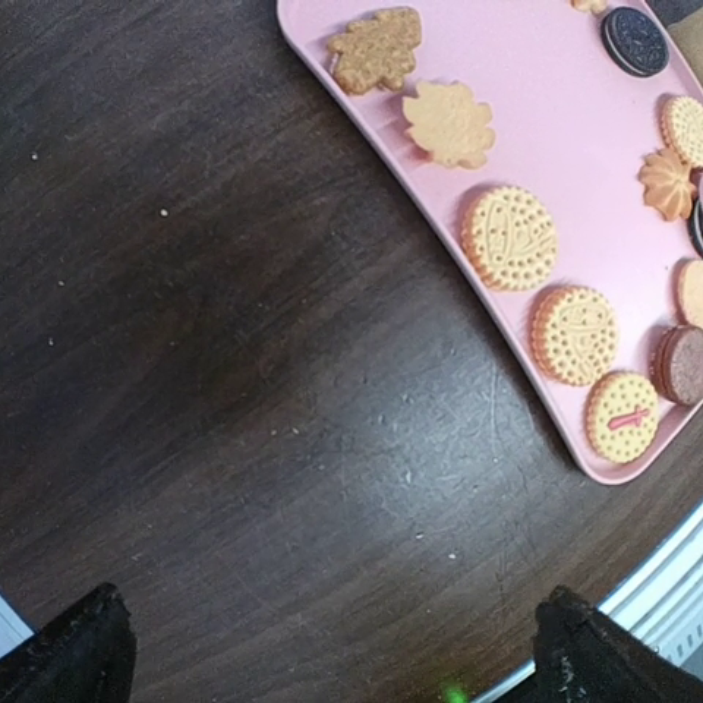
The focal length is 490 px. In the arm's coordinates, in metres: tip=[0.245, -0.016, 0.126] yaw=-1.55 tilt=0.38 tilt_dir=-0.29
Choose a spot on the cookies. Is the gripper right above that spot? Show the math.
Cookies: at (508, 237)
Spot straight below the gripper: (301, 471)
Error right in the image ≈ 0.090 m
Error up in the image ≈ 0.103 m
Image right, in the arm's axes = (cos(yaw), sin(yaw)) = (cos(-1.55), sin(-1.55)) = (0.021, -1.000)
Image up, in the arm's axes = (-sin(yaw), cos(yaw)) = (1.000, 0.021)
Move = error right * image right + error up * image up = 0.090 * (0.021, -1.000) + 0.103 * (1.000, 0.021) = (0.105, -0.088) m
New position = tip + move = (0.245, -0.016) + (0.105, -0.088) = (0.350, -0.104) m
Distance to move = sqrt(0.105^2 + (-0.088)^2) = 0.137 m
Lined up (within 0.02 m)? 0.137 >= 0.02, so no
